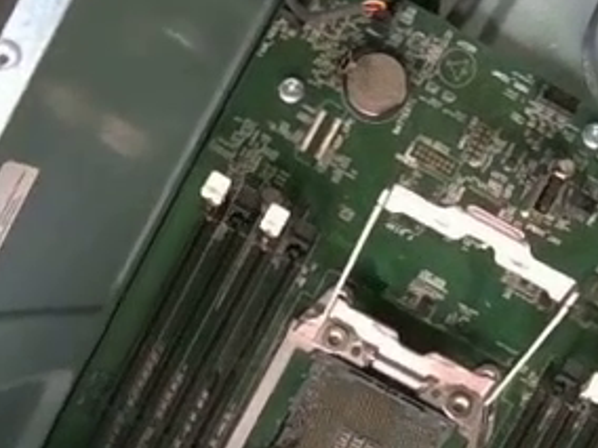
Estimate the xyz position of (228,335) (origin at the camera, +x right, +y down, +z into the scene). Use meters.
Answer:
(-0.023, 0.037, 0.279)

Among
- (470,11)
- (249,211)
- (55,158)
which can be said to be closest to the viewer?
(55,158)

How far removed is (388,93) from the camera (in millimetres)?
277

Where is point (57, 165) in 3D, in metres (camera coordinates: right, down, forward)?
(-0.052, -0.012, 0.192)

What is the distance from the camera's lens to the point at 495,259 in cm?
27.6

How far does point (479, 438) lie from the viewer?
268mm

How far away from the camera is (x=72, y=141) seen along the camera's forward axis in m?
0.193

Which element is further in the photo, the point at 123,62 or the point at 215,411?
the point at 215,411

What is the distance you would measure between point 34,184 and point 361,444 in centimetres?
14.0

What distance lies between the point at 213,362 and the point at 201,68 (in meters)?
0.094

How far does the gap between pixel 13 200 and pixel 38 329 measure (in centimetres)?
6.3

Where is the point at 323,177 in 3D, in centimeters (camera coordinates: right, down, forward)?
(0.9, -1.5, 28.3)

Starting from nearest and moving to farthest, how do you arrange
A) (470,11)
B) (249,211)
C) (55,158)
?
(55,158), (249,211), (470,11)

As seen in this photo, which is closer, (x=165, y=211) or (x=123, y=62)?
(x=123, y=62)

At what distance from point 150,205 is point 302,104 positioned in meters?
0.060

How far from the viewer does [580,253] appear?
0.900ft

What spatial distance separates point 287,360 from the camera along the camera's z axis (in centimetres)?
27.7

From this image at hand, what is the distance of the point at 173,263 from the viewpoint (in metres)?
0.281

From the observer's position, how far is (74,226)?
220 millimetres

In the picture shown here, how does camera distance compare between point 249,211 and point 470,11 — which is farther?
point 470,11

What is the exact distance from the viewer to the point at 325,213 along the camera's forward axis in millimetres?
282

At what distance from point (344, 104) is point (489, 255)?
7.0 centimetres

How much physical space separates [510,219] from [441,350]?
50 mm
